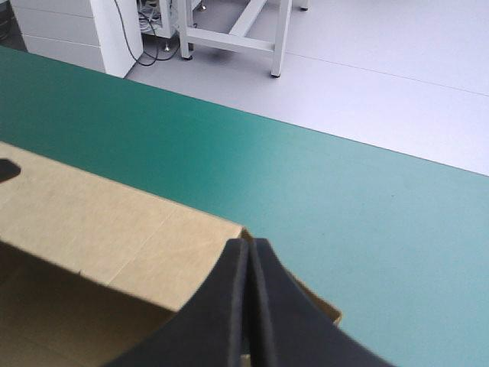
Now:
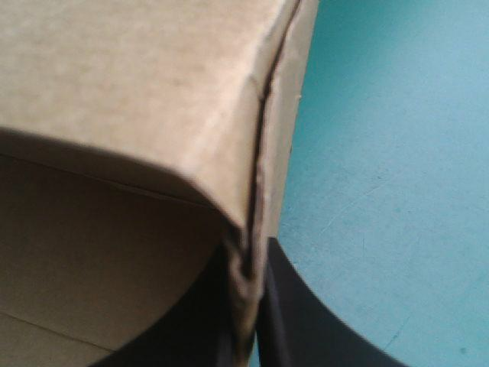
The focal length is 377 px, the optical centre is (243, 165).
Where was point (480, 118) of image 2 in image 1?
[304, 219]
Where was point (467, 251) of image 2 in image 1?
hidden
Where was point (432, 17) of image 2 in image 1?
[272, 159]
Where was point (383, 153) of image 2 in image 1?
hidden
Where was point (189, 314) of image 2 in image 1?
on the gripper
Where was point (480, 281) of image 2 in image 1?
hidden
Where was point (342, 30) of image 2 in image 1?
[222, 177]
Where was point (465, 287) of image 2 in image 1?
hidden
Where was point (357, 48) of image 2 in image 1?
[233, 188]
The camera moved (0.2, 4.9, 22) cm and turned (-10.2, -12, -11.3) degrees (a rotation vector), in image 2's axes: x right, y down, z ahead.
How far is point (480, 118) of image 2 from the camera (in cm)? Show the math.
Same point in image 1: (304, 219)
Lens distortion: small
With the camera's turn undone = (304, 219) rotated by (10.2, 12, 11.3) degrees = (382, 172)
Shift in x = 382 - 480 = -98 px
Pixels from centre = 382 - 243 = 139 px
Depth = (focal length * move right - pixels from centre * move ahead) / shift = (377 * 0.2 - 139 * 22) / (-98) = (75.4 - 3058) / (-98) = -2982.6 / (-98) = 30.4 cm
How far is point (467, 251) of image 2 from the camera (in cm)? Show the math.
Same point in image 1: hidden, so can't triangulate
Depth: about 24.8 cm
